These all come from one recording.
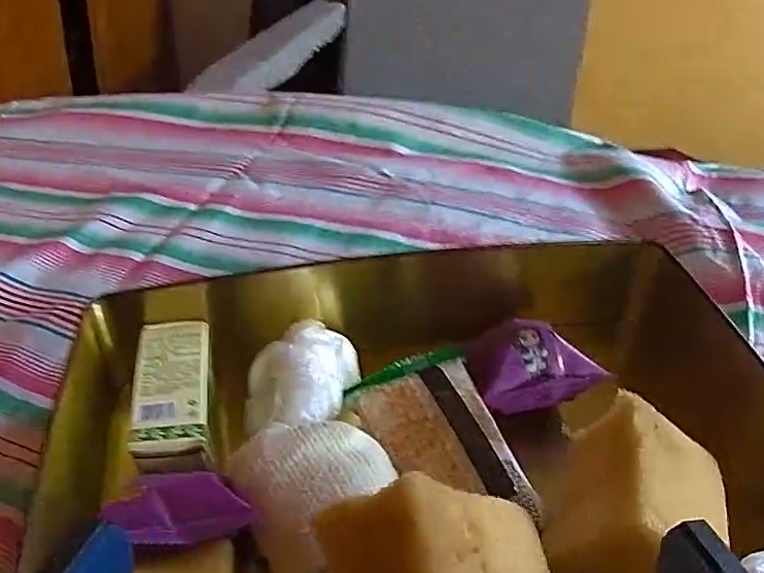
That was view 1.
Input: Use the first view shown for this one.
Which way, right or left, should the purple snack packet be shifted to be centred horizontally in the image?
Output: left
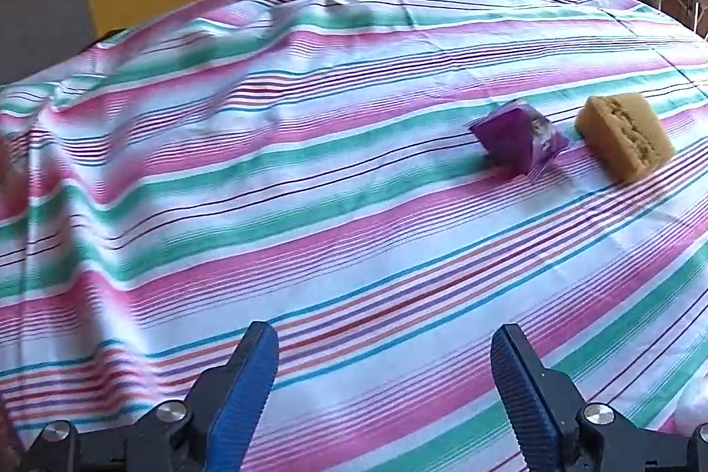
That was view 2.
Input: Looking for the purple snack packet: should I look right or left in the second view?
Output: right
